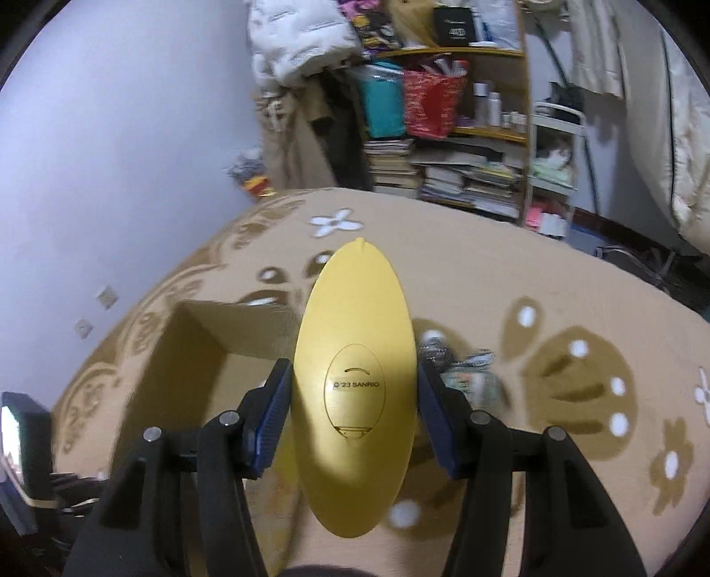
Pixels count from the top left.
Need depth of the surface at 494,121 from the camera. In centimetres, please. ~76.9 cm
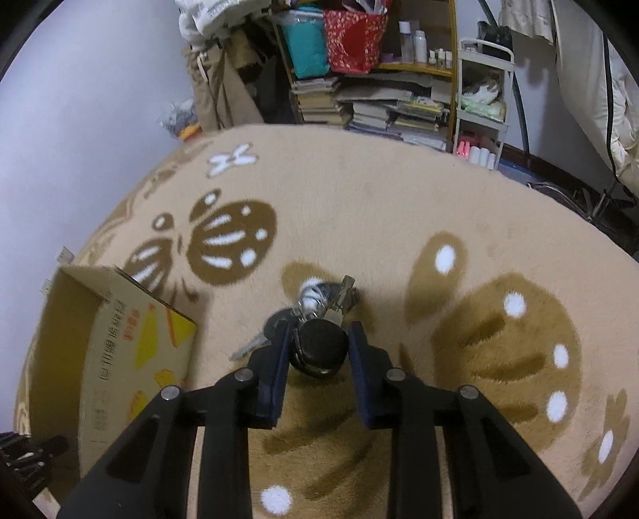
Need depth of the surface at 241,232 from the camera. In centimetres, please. ~25.2 cm
